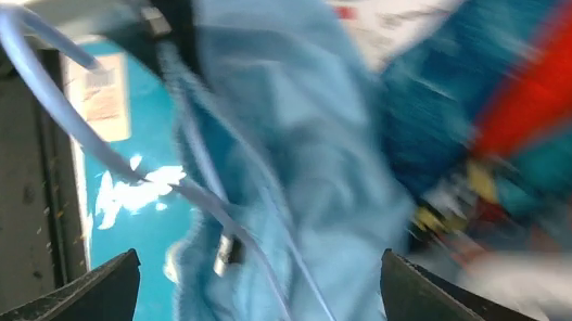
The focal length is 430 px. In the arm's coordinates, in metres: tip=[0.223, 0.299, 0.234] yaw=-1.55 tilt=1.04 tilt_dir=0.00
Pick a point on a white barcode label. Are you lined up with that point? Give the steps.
White barcode label: at (97, 92)
Spot straight below the gripper: (252, 271)
Gap right in the image ≈ -0.134 m
Gap up in the image ≈ 0.155 m
Image right, in the arm's axes = (cos(yaw), sin(yaw)) = (cos(-1.55), sin(-1.55)) = (0.021, -1.000)
Image up, in the arm's axes = (-sin(yaw), cos(yaw)) = (1.000, 0.021)
Move = gap right · image right + gap up · image up = -0.134 · (0.021, -1.000) + 0.155 · (1.000, 0.021) = (0.152, 0.137) m
Goal = tip + move = (0.223, 0.299) + (0.152, 0.137) = (0.375, 0.436) m
Length of the move = √(0.152² + 0.137²) = 0.205 m
Lined up (within 0.02 m)? 0.205 ≥ 0.02, so no
